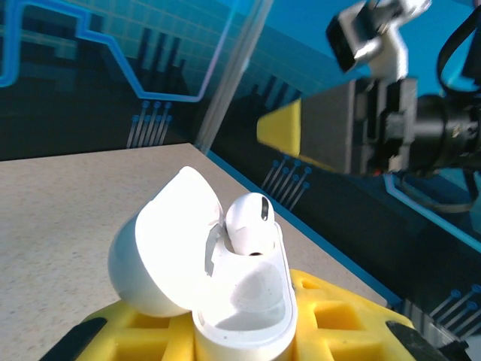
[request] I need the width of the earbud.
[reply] 0.014 m
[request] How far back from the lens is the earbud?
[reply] 0.082 m
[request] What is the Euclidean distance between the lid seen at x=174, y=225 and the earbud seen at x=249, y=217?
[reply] 0.022 m
